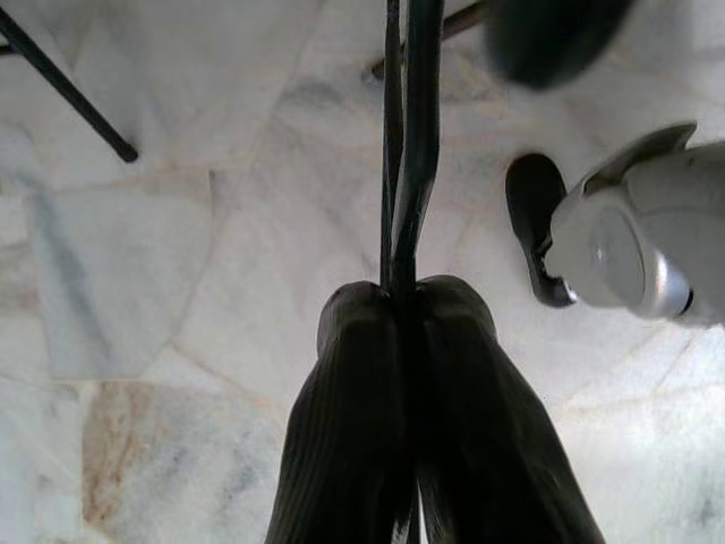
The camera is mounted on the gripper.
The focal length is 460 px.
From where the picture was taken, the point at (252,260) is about 25.6 in away.
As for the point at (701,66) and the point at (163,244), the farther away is the point at (163,244).
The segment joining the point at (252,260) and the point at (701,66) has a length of 23.5 in.
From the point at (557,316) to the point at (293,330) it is 13.8 in.
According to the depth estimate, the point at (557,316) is 22.5 in from the camera.
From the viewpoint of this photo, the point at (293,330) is 25.4 in away.
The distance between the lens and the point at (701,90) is 20.2 in.
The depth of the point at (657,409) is 22.2 in.
